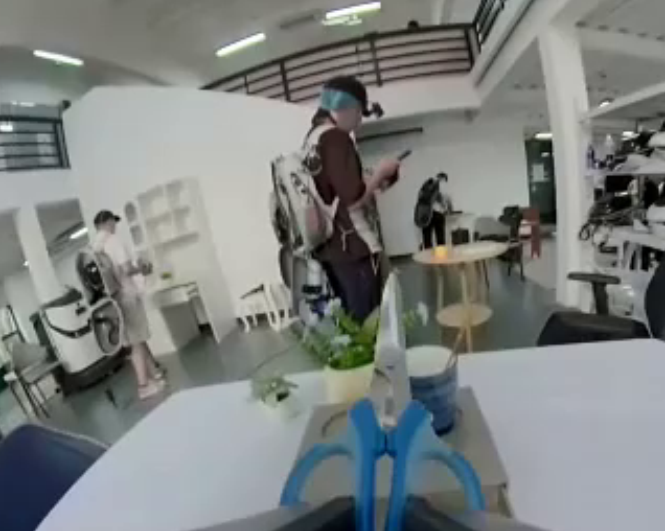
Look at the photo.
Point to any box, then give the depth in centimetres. x=475, y=437, 29.7 centimetres
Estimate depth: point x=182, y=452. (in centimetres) ~47.6 centimetres
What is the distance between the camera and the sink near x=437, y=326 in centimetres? no sink in this image
